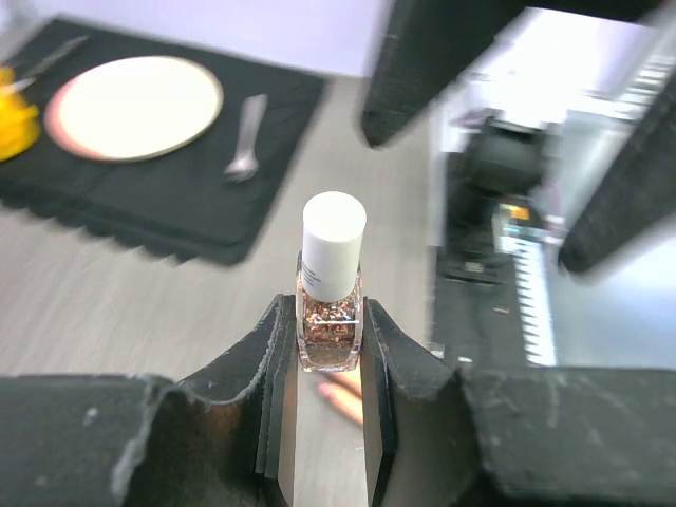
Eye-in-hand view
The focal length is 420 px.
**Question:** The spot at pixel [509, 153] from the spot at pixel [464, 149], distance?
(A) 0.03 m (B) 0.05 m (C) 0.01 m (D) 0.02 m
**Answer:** (B) 0.05 m

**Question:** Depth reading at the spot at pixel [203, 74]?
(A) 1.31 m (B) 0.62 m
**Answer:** (B) 0.62 m

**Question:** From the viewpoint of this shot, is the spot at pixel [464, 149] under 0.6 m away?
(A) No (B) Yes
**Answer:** (B) Yes

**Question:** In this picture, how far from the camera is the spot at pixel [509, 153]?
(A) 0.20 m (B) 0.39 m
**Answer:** (B) 0.39 m

